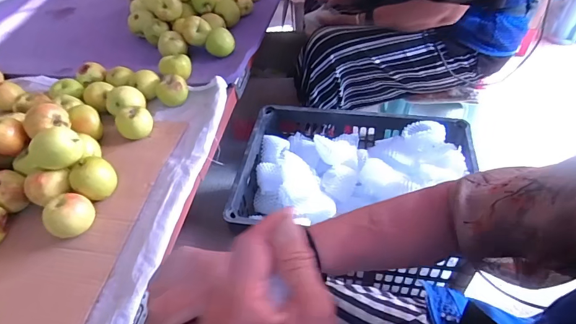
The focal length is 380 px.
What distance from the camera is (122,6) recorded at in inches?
40.74

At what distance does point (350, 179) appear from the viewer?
845mm

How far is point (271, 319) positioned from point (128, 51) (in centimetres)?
86.8

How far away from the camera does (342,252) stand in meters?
0.361

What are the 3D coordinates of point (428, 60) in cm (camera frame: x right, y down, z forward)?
(33.1, -23.9, 89.5)

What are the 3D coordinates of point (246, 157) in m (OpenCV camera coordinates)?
(-0.092, -0.010, 0.830)

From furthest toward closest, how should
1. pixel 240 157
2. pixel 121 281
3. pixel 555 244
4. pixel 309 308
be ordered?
pixel 240 157 → pixel 121 281 → pixel 555 244 → pixel 309 308

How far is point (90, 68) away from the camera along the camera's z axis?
771 millimetres

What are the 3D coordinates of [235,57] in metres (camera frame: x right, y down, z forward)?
(-0.116, -0.229, 0.827)

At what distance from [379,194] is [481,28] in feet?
1.482

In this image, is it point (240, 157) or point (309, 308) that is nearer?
point (309, 308)

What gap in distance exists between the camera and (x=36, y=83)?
0.836 m

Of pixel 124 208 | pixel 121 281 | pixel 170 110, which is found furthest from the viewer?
pixel 170 110

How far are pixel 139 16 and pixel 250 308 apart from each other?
86.9cm

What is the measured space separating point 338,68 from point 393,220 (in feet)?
1.888

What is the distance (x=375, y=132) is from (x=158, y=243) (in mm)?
584

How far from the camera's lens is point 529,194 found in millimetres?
298

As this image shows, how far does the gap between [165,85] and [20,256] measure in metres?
0.373

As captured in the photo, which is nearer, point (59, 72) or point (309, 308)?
point (309, 308)

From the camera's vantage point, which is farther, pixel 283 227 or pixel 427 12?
pixel 427 12

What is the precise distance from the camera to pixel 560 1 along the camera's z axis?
61.40 inches

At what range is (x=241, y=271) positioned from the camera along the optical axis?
0.222 meters

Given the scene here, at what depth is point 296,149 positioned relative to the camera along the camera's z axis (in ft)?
3.073
